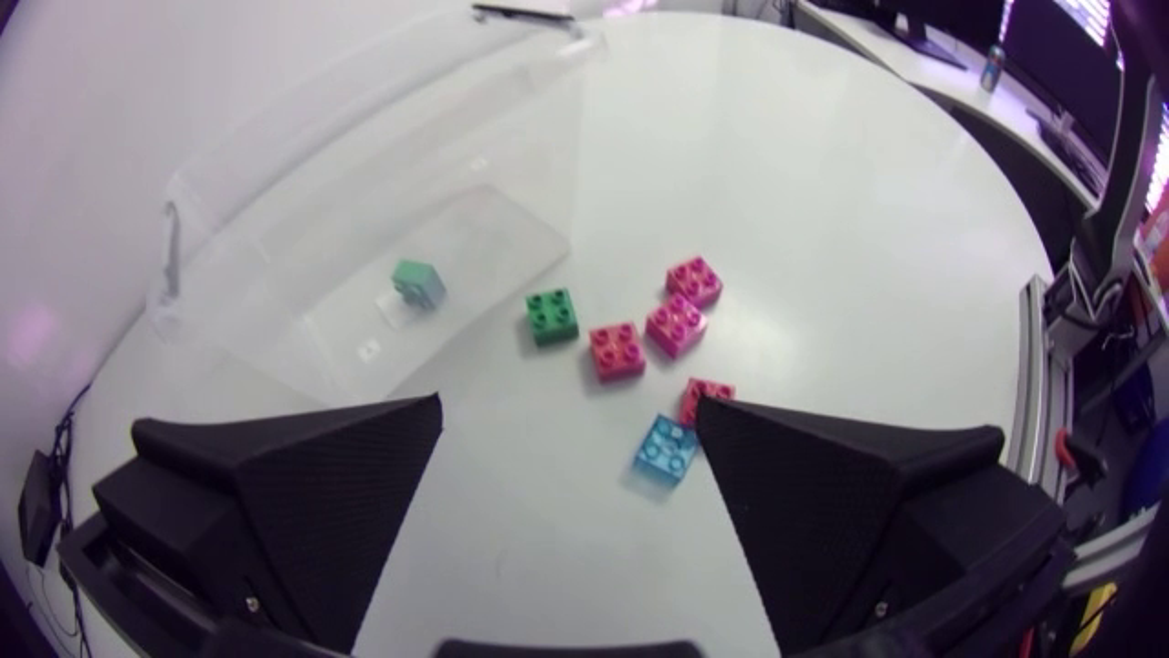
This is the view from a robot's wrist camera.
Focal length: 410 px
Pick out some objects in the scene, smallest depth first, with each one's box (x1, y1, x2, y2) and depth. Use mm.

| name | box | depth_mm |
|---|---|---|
| clear plastic bin | [148, 11, 605, 406] | 170 |
| blue toy block | [634, 415, 698, 486] | 227 |
| blue toy block | [391, 260, 446, 309] | 238 |
| red toy block | [679, 378, 734, 426] | 248 |
| red toy block | [590, 324, 645, 382] | 267 |
| red toy block | [645, 294, 707, 358] | 271 |
| green toy block | [526, 289, 579, 345] | 286 |
| red toy block | [667, 258, 723, 307] | 296 |

